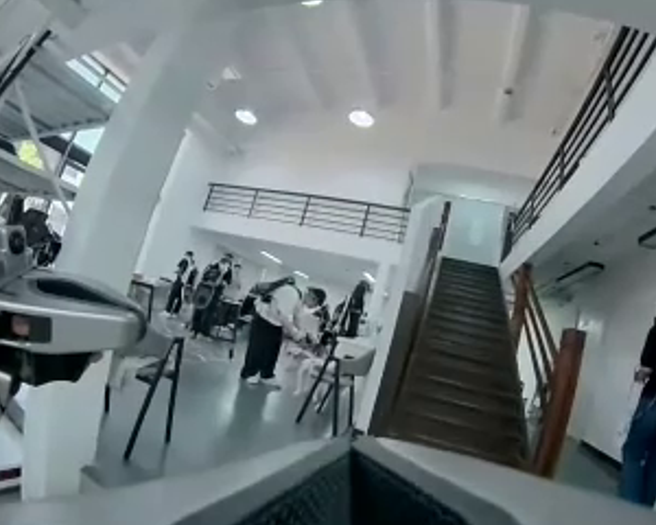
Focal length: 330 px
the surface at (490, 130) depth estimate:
6.05 m
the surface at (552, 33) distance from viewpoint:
3.71 m
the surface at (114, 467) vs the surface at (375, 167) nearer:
the surface at (114, 467)
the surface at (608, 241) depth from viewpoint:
2.99 m
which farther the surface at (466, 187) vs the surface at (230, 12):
the surface at (466, 187)
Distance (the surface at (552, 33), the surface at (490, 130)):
2.44 m
